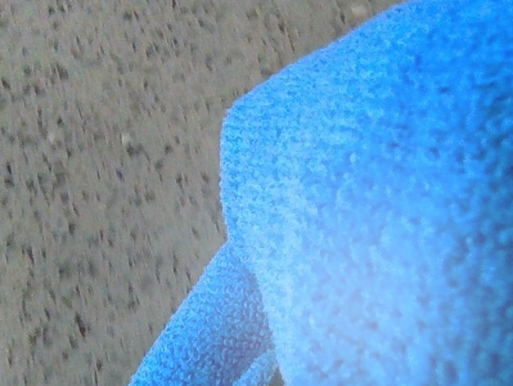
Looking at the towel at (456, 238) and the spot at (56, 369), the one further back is the spot at (56, 369).
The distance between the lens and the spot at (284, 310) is 2.4 in.
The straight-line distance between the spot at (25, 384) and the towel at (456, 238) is 4.7 in.
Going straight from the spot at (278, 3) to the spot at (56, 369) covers 4.6 in.
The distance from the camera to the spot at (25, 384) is 5.1 in.
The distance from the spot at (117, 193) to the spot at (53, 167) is 0.7 in.
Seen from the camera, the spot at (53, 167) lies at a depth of 5.5 in.
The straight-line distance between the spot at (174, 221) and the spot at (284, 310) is 3.2 in.
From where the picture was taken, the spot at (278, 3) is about 5.9 in away.
